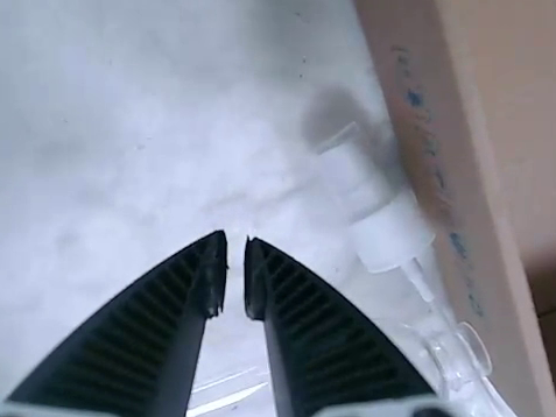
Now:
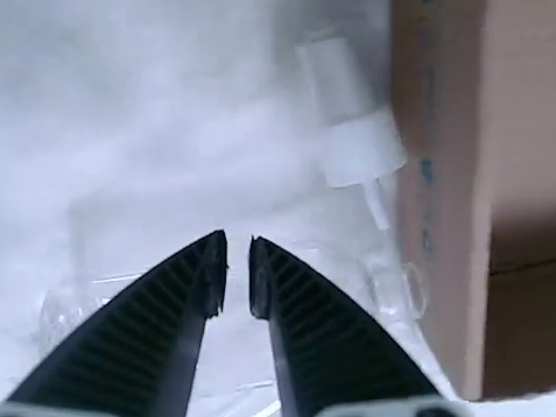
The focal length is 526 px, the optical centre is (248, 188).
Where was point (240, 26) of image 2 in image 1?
[255, 151]
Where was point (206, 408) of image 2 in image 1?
out of view
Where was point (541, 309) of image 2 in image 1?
out of view
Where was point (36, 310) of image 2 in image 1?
out of view
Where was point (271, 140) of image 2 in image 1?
[305, 241]
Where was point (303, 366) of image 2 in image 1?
on the gripper
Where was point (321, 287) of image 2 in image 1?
on the gripper
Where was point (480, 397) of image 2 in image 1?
out of view
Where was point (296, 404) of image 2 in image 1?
on the gripper
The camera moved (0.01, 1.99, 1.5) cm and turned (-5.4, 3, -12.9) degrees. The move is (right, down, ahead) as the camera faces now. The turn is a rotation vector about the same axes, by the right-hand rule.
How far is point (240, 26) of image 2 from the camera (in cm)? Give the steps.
Match in image 1: (255, 151)
Lens distortion: small
With the camera's turn undone = (255, 151) rotated by (5.4, -3, 12.9) degrees = (241, 101)
Disparity in y = 101 - 26 = 75 px
Pixels from centre = 101 - 188 = -87 px
Depth = (focal length * move down - pixels from centre * move ahead) / disparity = (526 * 1.99 - (-87) * 1.5) / 75 = (1046.74 - (-130.5)) / 75 = 1177.24 / 75 = 15.7 cm
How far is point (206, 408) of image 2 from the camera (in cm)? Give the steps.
Match in image 1: out of view, so can't triangulate
Depth: about 21.0 cm
